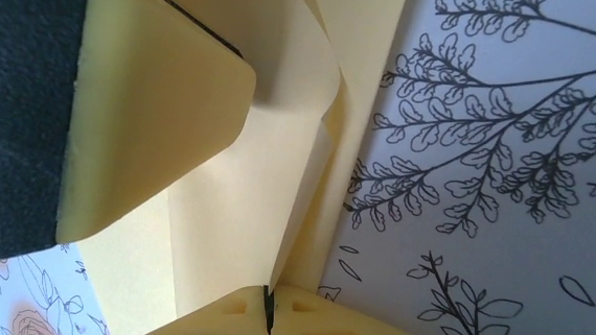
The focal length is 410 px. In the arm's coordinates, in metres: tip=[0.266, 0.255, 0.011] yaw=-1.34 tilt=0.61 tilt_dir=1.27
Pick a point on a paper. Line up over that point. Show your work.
Paper: pixel (242, 246)
Going straight down, the gripper lands at: (274, 302)
Error right in the picture ≈ -0.007 m
Error up in the picture ≈ 0.012 m
Picture right, in the arm's axes = (cos(yaw), sin(yaw)) = (cos(-1.34), sin(-1.34)) = (0.229, -0.973)
Picture up, in the arm's axes = (-sin(yaw), cos(yaw)) = (0.973, 0.229)
Move = error right × picture right + error up × picture up = -0.007 × (0.229, -0.973) + 0.012 × (0.973, 0.229) = (0.010, 0.010) m
Target = tip + move = (0.266, 0.255) + (0.010, 0.010) = (0.276, 0.265) m
Length of the move = √(0.010² + 0.010²) = 0.014 m
Lined up to begin with (within 0.02 m)? 0.014 < 0.02, so yes
